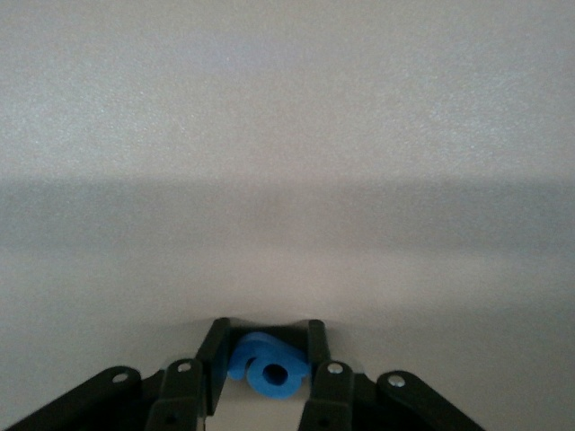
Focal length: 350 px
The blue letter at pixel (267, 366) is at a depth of 15.0 centimeters.
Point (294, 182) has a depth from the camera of 14.7 centimeters.
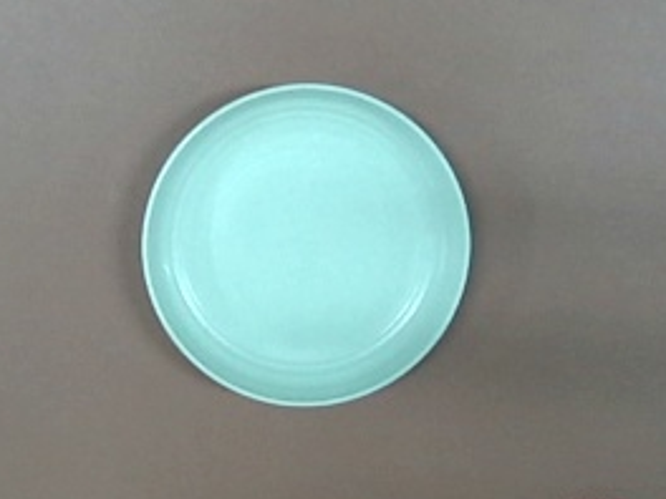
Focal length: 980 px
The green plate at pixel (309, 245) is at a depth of 61.8 centimeters.
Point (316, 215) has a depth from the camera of 61.5 centimeters.
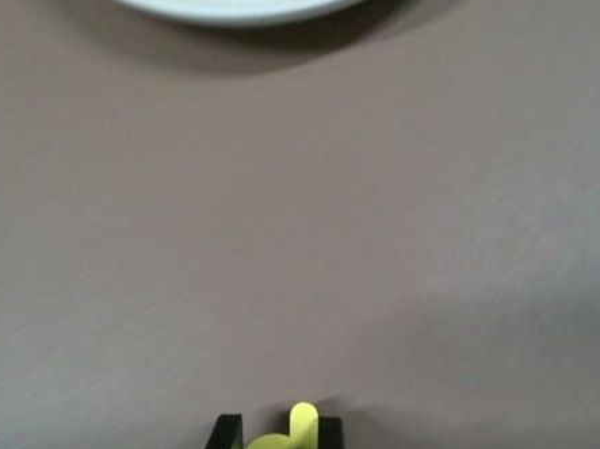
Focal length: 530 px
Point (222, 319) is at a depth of 17.9 centimeters.
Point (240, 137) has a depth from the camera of 19.5 centimeters.
